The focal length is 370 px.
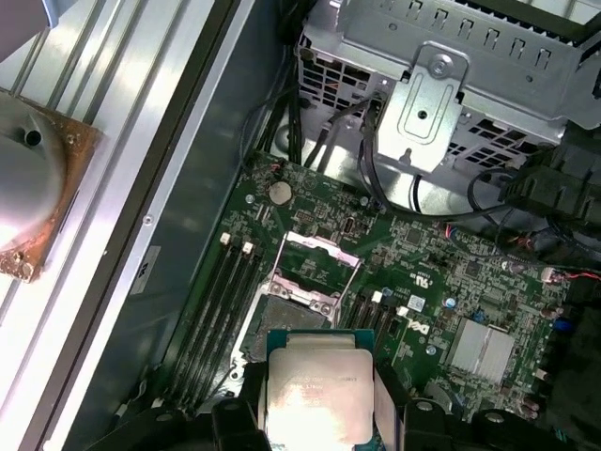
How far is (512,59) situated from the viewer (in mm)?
252

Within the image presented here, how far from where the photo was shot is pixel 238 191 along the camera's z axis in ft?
1.086

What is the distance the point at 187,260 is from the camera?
0.932 feet

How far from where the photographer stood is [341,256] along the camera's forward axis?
1.062ft

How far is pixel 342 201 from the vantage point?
1.082ft

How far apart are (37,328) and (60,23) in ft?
0.971

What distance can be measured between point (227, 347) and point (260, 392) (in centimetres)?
20.2

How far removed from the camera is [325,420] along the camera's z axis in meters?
0.146

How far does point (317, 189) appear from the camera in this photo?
0.331 m

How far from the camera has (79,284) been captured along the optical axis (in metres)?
0.342

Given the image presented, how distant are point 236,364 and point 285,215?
134 millimetres

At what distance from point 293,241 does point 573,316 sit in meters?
0.242

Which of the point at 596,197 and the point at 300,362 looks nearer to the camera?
the point at 300,362

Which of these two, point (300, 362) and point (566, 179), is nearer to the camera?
point (300, 362)

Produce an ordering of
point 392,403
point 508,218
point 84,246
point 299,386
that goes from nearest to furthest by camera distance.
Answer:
point 392,403 → point 299,386 → point 508,218 → point 84,246

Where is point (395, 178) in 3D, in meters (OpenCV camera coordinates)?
(0.090, -0.047, 0.346)

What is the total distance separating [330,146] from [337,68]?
8.8cm

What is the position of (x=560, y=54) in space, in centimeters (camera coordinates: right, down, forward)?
(17.8, -11.8, 25.0)

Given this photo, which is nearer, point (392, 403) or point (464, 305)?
point (392, 403)

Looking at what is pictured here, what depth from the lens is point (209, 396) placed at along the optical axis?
0.316 m

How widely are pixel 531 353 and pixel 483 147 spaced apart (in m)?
0.181

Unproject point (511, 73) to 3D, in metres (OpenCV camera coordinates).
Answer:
(0.145, -0.106, 0.252)

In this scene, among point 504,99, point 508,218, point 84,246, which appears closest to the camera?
point 504,99
